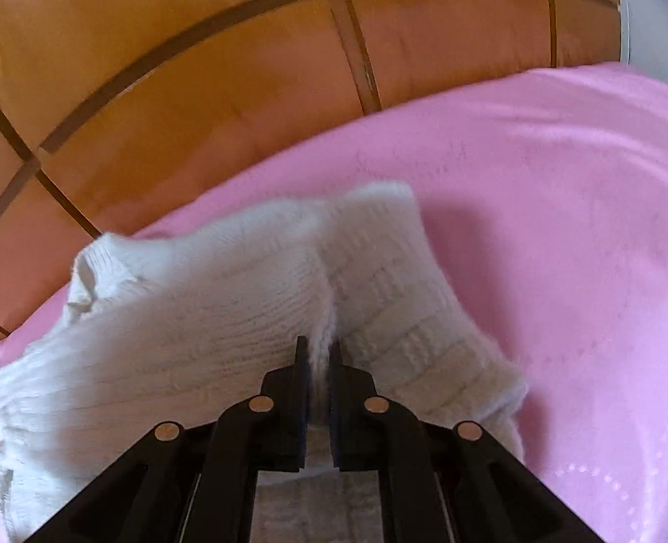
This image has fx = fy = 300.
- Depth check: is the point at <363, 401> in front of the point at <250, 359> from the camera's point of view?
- Yes
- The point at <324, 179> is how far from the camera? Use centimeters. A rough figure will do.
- About 26 cm
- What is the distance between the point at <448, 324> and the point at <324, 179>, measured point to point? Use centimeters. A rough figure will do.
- About 18 cm
